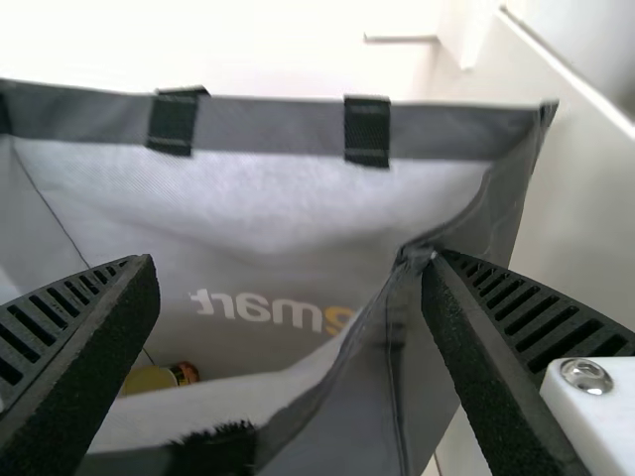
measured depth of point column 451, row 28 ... 313 millimetres.
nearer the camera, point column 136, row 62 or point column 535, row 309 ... Point column 535, row 309.
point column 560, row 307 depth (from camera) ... 80 millimetres.
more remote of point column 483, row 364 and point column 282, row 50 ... Point column 282, row 50.
